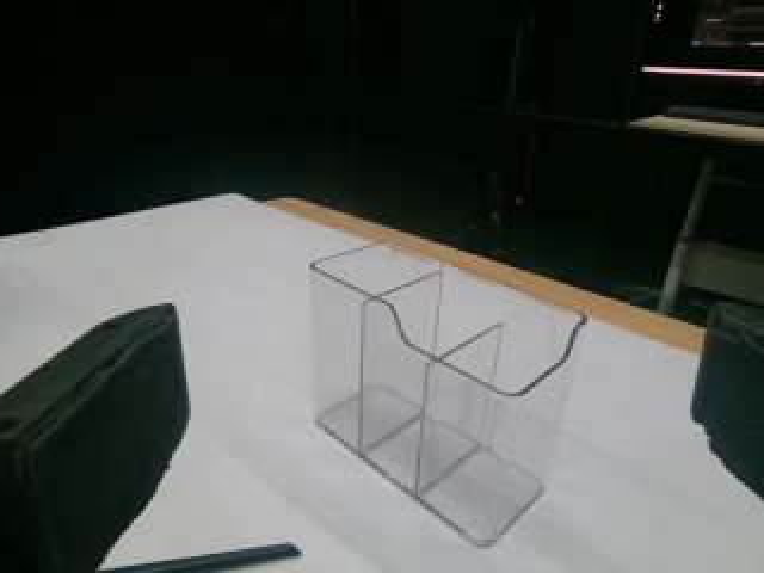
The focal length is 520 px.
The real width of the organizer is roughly 13.1 centimetres.
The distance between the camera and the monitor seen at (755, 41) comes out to 131.0 centimetres.
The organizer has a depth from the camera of 28.5 centimetres.
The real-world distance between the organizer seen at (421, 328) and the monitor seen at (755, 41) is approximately 151.7 centimetres.
